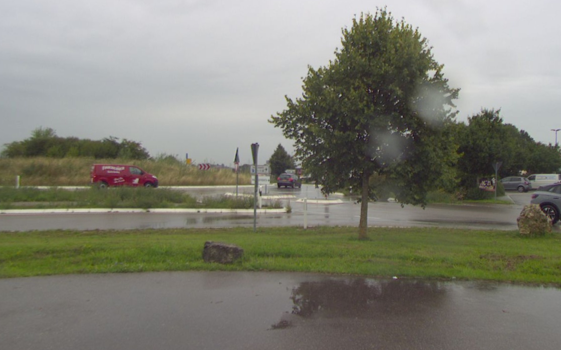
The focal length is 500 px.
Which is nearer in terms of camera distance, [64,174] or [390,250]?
[390,250]

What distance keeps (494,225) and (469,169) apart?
19.4 metres

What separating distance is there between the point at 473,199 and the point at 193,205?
67.5 ft

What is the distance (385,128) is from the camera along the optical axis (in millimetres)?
12085

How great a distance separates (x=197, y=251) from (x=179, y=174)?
38.9 metres

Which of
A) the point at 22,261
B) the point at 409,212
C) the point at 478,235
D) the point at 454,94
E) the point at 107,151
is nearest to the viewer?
the point at 22,261

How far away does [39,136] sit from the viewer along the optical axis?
55.5 meters

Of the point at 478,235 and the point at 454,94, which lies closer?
the point at 454,94

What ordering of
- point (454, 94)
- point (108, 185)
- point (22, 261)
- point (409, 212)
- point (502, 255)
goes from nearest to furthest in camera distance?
1. point (22, 261)
2. point (502, 255)
3. point (454, 94)
4. point (409, 212)
5. point (108, 185)

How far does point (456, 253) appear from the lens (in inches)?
337

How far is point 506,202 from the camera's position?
32.6 meters

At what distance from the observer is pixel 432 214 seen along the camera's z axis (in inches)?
894

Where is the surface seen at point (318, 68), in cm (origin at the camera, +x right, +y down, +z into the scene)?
(95, -249, 1205)

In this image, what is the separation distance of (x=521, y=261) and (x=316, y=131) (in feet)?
16.8

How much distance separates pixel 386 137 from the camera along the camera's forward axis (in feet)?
38.7

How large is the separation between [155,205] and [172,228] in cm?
697

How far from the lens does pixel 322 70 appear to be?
1194 cm

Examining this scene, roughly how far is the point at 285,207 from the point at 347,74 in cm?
1379

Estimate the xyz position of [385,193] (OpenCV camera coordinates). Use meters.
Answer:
(3.08, 0.51, 14.39)

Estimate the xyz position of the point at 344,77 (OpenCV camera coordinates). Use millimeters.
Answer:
(1598, -2330, 12213)

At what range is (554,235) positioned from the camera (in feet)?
46.8

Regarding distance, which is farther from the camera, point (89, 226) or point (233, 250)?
point (89, 226)

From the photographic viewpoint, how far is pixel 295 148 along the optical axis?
46.4 feet
